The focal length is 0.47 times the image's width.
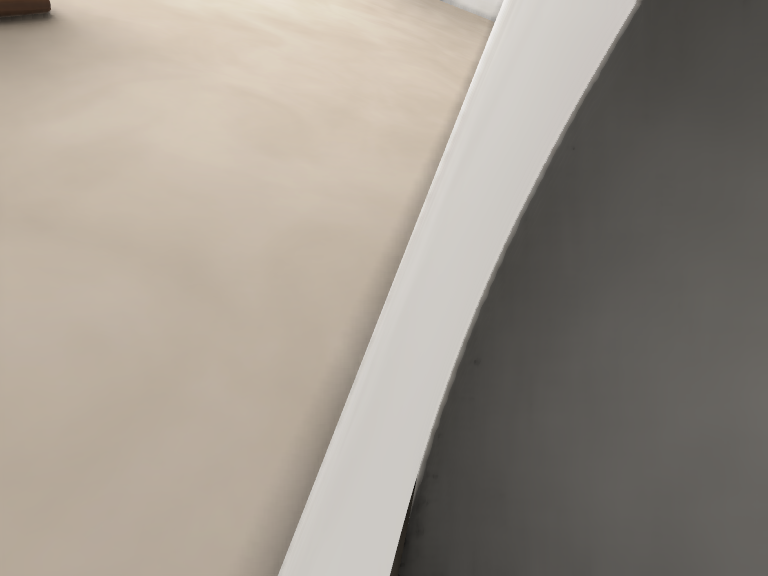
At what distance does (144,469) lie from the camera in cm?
34.0

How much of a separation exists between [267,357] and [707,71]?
443 millimetres

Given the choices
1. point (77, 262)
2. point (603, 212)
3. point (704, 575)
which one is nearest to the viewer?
point (704, 575)

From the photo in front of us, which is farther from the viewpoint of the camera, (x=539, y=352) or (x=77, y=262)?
(x=77, y=262)

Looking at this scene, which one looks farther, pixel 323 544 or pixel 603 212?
pixel 603 212

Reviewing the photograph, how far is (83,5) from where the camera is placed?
1.064 metres

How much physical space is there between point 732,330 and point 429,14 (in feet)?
10.881

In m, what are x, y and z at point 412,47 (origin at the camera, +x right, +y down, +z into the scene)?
(0.139, -1.173, 1.838)

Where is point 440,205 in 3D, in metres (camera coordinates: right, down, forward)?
(0.014, -0.021, 0.094)

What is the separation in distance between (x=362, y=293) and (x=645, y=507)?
1.536ft

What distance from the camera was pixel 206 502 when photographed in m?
0.336

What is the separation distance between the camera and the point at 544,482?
18.1 cm

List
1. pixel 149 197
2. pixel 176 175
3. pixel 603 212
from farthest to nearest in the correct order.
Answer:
pixel 176 175
pixel 149 197
pixel 603 212

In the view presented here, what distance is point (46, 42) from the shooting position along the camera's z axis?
85.2 cm

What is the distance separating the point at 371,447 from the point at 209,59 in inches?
50.63

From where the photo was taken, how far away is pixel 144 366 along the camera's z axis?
40.5 centimetres

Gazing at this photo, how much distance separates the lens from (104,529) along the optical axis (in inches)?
12.00

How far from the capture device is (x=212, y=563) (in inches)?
12.14

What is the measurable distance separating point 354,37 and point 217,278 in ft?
5.199

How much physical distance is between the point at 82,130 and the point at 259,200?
0.335 metres

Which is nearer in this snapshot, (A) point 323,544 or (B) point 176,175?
(A) point 323,544

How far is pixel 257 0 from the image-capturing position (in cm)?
164.7

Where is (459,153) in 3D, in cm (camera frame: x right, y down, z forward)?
(2.1, -3.7, 10.4)
